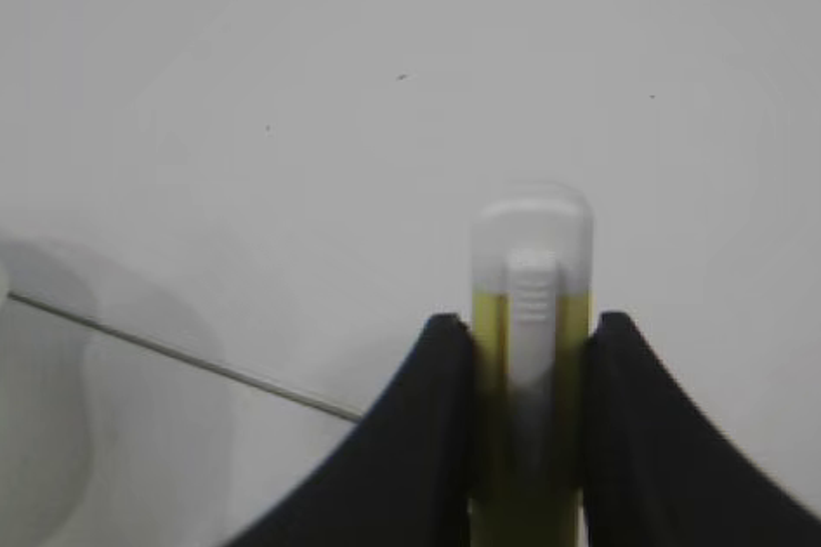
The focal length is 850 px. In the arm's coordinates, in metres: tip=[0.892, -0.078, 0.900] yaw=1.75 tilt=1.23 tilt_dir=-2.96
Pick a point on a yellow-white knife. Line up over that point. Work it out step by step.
Yellow-white knife: at (528, 280)
Spot straight below the gripper: (522, 338)
Gap right in the picture ≈ 0.001 m
Gap up in the picture ≈ -0.001 m
Picture right, in the arm's axes = (cos(yaw), sin(yaw)) = (cos(1.75), sin(1.75)) = (-0.178, 0.984)
Picture up, in the arm's axes = (-sin(yaw), cos(yaw)) = (-0.984, -0.178)
Move = gap right × picture right + gap up × picture up = 0.001 × (-0.178, 0.984) + (-0.001) × (-0.984, -0.178) = (0.001, 0.001) m
Target = tip + move = (0.892, -0.078) + (0.001, 0.001) = (0.893, -0.077) m
Length of the move = √(0.001² + 0.001²) = 0.001 m
Already lined up (within 0.02 m)? 0.001 < 0.02, so yes
